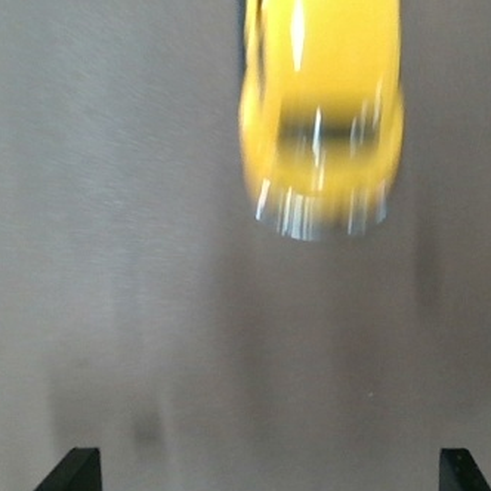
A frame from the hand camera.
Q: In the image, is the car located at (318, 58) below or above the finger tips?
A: above
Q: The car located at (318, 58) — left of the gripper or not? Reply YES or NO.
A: NO
